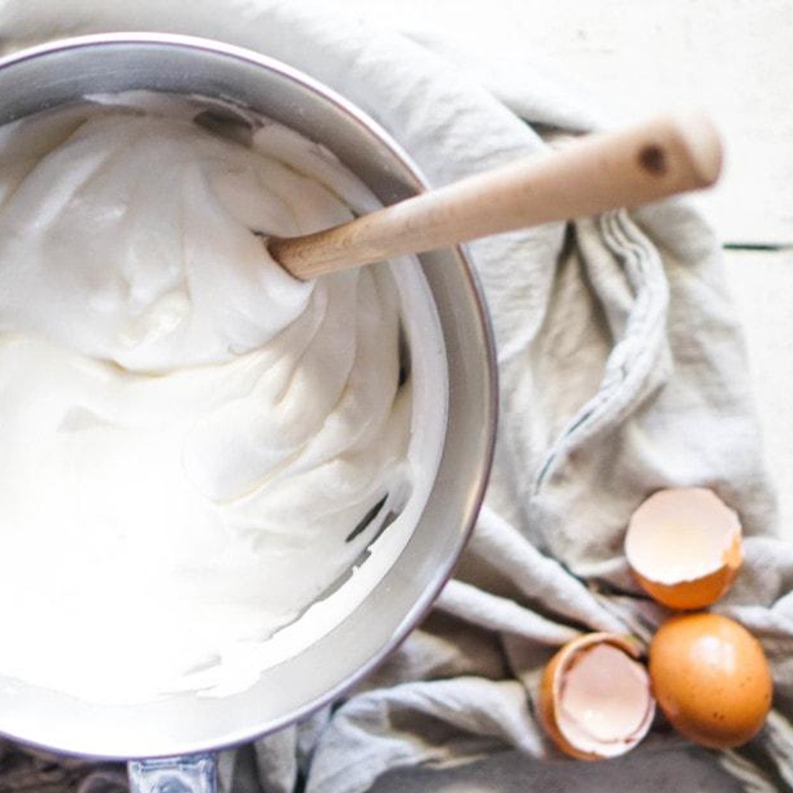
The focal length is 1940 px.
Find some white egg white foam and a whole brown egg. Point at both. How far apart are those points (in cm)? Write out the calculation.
White egg white foam: at (128, 399), depth ≈ 65.2 cm
Whole brown egg: at (710, 679), depth ≈ 68.1 cm
Difference across the image ≈ 22.3 cm
Depth difference = 68.1 - 65.2 = 2.9 cm
Total distance = √(difference across the image² + depth difference²) = √(22.3² + 2.9²) = 22.5 cm
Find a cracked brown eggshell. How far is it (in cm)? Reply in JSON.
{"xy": [596, 697], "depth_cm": 70.0}
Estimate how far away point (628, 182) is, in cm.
44.8
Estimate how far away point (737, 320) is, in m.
0.709
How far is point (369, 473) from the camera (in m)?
0.649
